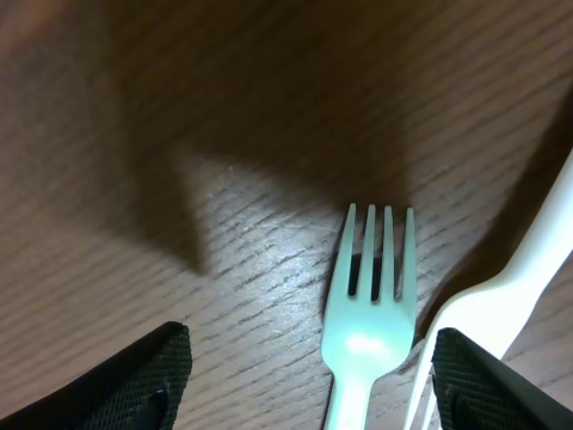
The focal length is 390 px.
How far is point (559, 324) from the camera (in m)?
0.118
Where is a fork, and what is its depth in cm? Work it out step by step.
Position in the image: (369, 324)
Edges: (325, 314), (414, 324)
Size in pixels = √((414 - 325)² + (324 - 314)²) = 90 px
True size ≈ 2.4 cm
Depth = focal length × true size / size in pixels = 390 × 2.4 / 90 = 10.4 cm
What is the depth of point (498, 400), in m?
0.066
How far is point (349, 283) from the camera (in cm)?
10.6
